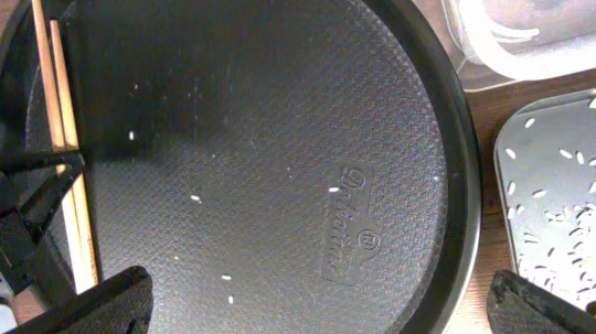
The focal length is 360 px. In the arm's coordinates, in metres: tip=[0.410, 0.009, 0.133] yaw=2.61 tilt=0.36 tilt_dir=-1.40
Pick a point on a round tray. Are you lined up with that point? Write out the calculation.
Round tray: pixel (275, 129)
Spot straight below the gripper: (371, 179)
Offset right in the image ≈ -0.063 m
Offset up in the image ≈ 0.030 m
Image right, in the arm's axes = (cos(yaw), sin(yaw)) = (cos(2.61), sin(2.61)) = (-0.862, 0.507)
Image up, in the arm's axes = (-sin(yaw), cos(yaw)) = (-0.507, -0.862)
Move = offset right × image right + offset up × image up = -0.063 × (-0.862, 0.507) + 0.030 × (-0.507, -0.862) = (0.039, -0.058) m
Target = tip + move = (0.410, 0.009) + (0.039, -0.058) = (0.449, -0.049) m
Length of the move = √(0.039² + (-0.058)²) = 0.070 m
Lined up (within 0.02 m)? 0.070 ≥ 0.02, so no
